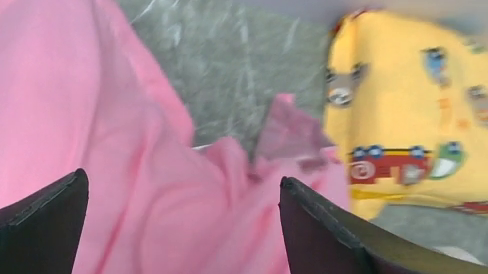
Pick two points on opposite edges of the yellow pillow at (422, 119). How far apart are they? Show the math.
True span ≈ 25.8 cm
Edge pixels: (421, 204), (425, 22)
Span in the image = √((425 − 421)² + (204 − 22)²) = 182 px
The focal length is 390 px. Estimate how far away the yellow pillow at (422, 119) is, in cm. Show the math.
Depth = focal length × true span / span in the image = 390 × 25.8 / 182 = 55.3 cm
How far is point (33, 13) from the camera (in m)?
0.291
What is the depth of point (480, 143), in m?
0.530
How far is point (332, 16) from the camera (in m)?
0.582
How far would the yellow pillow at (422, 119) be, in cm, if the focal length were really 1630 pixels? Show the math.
Depth = focal length × true span / span in the image = 1630 × 25.8 / 182 = 231.1 cm
